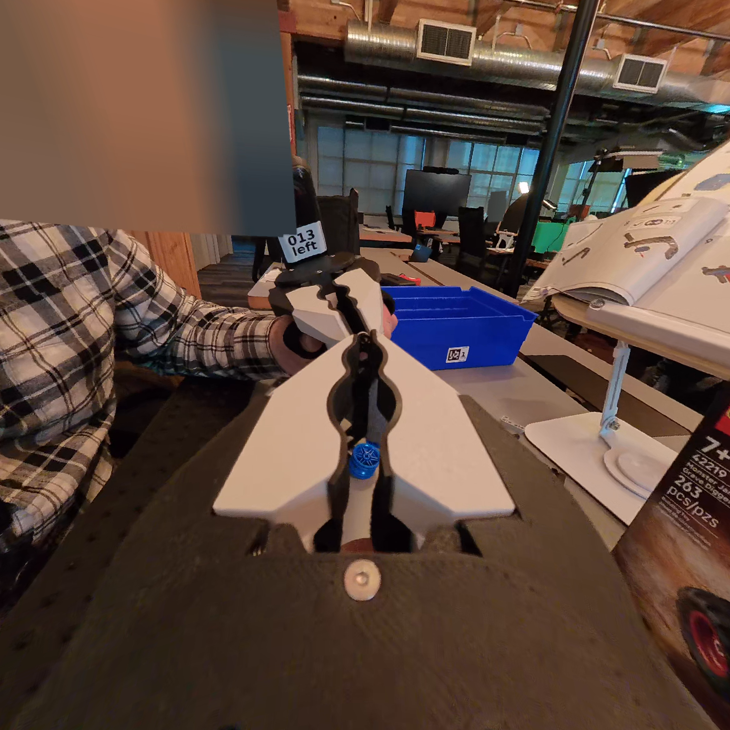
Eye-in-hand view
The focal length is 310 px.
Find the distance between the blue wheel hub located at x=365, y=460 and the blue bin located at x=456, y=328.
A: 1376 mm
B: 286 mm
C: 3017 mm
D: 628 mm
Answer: B: 286 mm
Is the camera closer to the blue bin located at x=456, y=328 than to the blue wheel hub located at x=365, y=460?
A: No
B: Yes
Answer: A: No
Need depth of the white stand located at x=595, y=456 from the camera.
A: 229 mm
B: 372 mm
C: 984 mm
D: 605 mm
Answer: B: 372 mm
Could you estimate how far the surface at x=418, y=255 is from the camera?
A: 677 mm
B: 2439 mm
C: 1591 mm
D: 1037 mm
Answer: C: 1591 mm
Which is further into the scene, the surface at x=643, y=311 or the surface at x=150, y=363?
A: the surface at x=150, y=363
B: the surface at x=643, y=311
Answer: A: the surface at x=150, y=363
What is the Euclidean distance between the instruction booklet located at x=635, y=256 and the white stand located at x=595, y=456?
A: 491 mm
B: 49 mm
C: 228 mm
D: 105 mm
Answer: C: 228 mm
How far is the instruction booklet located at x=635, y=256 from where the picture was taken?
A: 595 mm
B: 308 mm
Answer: B: 308 mm
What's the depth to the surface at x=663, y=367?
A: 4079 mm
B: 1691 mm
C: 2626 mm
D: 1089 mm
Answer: B: 1691 mm
